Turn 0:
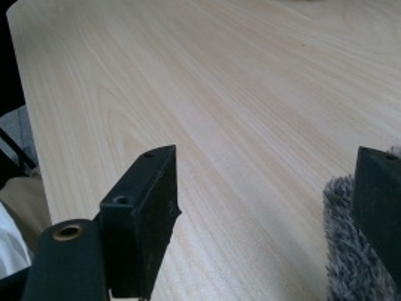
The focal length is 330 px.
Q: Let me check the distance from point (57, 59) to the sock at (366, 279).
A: 35.3 centimeters
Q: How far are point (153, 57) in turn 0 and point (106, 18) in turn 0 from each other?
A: 12.1 centimeters
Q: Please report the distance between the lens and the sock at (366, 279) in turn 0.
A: 10.4 centimeters
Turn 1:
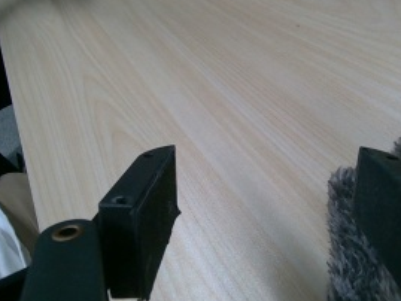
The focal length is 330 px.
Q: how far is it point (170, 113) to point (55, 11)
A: 26.9 centimeters
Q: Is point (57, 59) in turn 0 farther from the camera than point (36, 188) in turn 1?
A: Yes
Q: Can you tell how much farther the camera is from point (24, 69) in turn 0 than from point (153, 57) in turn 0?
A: 9.1 centimeters
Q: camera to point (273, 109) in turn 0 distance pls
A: 19.3 centimeters
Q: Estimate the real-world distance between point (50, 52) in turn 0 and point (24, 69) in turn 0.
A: 3.3 centimeters
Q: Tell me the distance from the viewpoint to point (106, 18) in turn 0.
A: 36.3 centimeters
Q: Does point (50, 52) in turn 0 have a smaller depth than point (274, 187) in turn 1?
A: No
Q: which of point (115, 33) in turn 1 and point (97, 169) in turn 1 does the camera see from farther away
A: Point (115, 33) in turn 1
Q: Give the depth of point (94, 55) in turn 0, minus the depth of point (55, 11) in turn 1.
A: -6.1 centimeters
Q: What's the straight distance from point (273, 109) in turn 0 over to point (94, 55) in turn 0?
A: 20.9 centimeters
